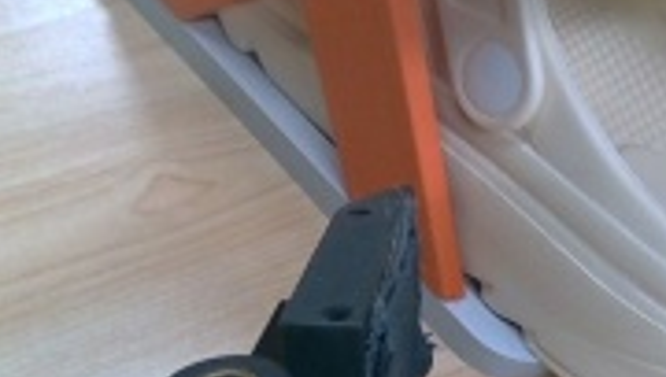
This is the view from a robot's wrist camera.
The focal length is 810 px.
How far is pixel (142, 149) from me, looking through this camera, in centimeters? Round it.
23 cm
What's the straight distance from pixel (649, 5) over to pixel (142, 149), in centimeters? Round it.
14 cm
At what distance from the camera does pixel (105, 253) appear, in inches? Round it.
8 in
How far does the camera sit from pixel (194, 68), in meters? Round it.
0.24 m
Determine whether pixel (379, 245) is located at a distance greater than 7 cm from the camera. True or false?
true
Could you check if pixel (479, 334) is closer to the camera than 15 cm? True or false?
false
